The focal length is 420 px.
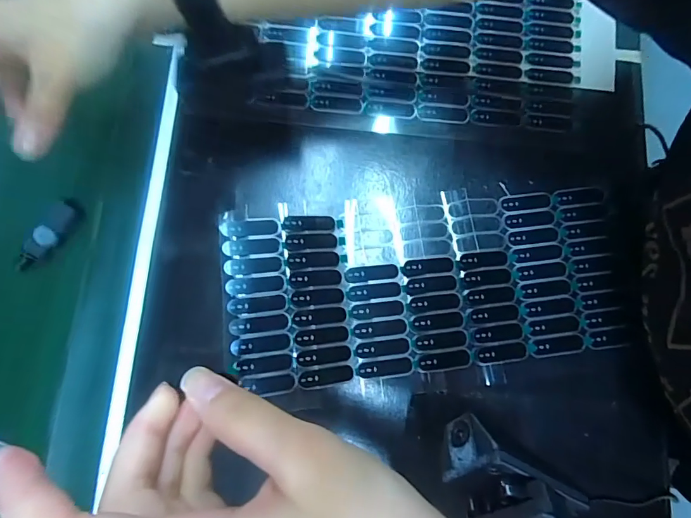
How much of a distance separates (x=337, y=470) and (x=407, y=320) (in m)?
0.181

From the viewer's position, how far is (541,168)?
1.056 feet

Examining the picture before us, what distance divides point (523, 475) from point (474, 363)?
120mm

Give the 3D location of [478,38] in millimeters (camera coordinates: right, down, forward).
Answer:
(106, -177, 337)

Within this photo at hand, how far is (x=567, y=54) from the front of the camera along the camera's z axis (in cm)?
33.6

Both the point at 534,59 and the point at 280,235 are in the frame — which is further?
the point at 534,59

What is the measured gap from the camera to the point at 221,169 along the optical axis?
12.55 inches

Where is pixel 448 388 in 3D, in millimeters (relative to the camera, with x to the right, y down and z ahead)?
(70, 88, 286)

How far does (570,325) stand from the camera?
297 mm

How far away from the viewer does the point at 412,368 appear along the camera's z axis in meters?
0.290

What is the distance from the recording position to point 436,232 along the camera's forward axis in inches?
12.19

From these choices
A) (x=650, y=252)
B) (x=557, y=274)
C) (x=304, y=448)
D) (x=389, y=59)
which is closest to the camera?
(x=304, y=448)

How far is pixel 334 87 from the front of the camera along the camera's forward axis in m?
0.333

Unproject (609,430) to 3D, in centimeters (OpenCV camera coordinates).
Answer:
(17.9, 11.6, 28.2)

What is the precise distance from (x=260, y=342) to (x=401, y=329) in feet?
0.316

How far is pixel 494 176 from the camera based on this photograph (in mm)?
321

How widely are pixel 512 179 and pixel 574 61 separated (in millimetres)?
114

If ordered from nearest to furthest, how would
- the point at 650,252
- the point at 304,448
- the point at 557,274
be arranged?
1. the point at 304,448
2. the point at 650,252
3. the point at 557,274

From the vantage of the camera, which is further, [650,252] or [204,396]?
[650,252]

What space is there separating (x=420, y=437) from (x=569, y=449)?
9.9 centimetres

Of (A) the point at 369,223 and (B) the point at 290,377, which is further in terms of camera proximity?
(A) the point at 369,223

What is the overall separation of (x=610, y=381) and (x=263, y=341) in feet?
0.786

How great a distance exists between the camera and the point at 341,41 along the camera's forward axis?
1.097 ft
